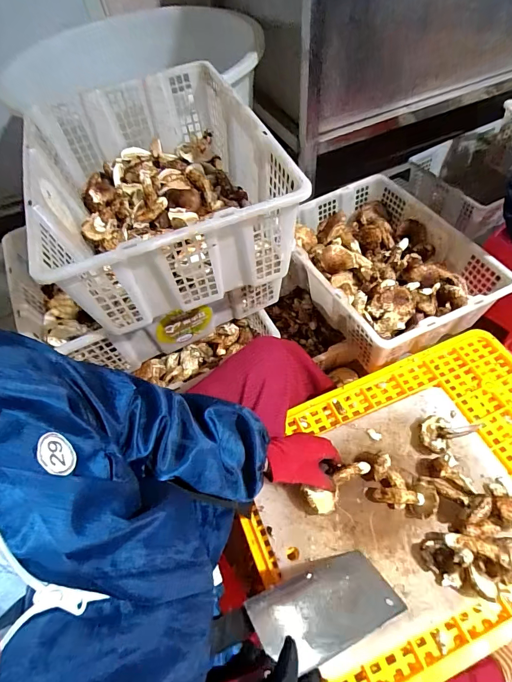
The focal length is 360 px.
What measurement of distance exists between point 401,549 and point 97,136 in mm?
923

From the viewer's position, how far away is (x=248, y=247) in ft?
1.63

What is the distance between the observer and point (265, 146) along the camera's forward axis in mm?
519

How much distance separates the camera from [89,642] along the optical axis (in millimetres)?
210

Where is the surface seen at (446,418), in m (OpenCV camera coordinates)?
(0.326, 0.132, 0.616)

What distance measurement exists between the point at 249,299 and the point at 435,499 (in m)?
0.46

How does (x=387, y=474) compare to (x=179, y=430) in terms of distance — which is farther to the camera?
(x=387, y=474)

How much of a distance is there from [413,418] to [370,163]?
137.2 centimetres

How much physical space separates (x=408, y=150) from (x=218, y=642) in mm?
1749

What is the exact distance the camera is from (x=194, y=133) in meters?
0.78

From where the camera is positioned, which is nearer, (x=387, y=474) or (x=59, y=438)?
(x=59, y=438)

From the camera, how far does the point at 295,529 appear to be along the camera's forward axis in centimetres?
55.0

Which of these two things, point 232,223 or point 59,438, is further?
point 232,223

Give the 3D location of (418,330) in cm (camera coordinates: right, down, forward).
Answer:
(31.2, -1.9, 68.9)

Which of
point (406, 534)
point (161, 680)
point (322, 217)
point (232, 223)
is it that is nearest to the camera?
point (161, 680)

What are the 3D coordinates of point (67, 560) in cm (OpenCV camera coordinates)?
(-10.9, 12.7, 20.7)

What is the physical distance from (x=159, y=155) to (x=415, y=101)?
75.3 cm

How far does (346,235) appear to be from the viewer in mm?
961

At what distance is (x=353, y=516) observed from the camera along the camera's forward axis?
1.806ft

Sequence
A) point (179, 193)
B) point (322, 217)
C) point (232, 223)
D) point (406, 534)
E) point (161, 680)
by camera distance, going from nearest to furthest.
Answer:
point (161, 680) → point (232, 223) → point (406, 534) → point (179, 193) → point (322, 217)

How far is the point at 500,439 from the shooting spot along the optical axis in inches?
24.01

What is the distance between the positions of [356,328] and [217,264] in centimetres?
38.8

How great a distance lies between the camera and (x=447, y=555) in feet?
1.57
